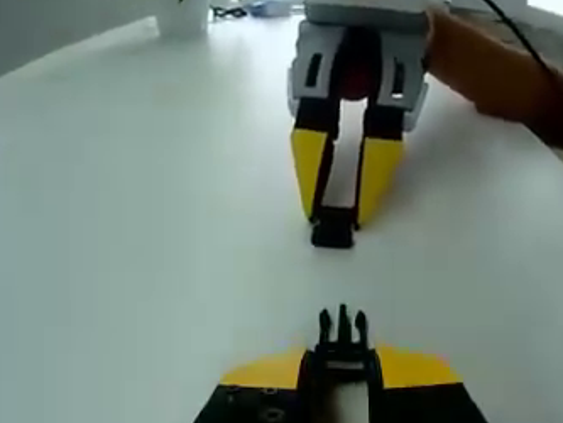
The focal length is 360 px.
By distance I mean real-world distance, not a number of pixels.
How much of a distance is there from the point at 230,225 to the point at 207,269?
0.112 feet

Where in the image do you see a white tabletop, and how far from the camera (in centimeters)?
(27, 264), 17.2 centimeters

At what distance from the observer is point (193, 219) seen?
0.668ft

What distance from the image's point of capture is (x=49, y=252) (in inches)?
7.11

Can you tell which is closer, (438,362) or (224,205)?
(438,362)

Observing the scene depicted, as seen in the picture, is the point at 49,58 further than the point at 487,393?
Yes

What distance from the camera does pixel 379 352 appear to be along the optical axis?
4.00 inches

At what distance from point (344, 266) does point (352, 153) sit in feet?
0.381

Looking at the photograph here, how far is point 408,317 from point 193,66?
485 mm

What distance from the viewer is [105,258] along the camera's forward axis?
0.178m

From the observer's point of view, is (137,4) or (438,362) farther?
(137,4)

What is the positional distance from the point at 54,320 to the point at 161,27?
0.832m

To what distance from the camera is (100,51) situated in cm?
73.1

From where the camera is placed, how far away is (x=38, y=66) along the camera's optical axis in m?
0.714

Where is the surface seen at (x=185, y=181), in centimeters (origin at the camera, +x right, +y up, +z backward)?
(-6.6, 1.9, -23.7)

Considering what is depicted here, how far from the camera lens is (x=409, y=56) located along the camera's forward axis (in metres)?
0.187

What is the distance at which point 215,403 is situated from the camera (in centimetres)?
7.6

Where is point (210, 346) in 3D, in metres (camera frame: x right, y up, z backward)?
(-0.030, -0.054, -0.137)
